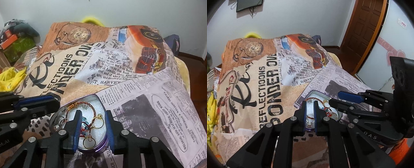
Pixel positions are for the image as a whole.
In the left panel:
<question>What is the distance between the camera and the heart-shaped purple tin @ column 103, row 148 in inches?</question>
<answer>4.8</answer>
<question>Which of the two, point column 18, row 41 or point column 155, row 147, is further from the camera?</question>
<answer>point column 18, row 41</answer>
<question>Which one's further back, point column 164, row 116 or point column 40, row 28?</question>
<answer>point column 40, row 28</answer>
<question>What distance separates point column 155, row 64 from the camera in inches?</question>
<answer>11.8</answer>
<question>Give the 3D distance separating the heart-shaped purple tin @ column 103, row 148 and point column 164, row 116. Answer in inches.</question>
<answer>4.7</answer>
